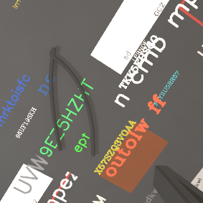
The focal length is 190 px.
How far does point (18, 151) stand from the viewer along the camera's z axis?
24.4cm

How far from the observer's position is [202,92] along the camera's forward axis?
0.965ft

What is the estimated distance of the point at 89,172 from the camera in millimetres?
276

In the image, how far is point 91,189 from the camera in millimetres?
283

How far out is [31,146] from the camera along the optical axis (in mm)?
247

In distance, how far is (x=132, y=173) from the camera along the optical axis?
0.963 feet
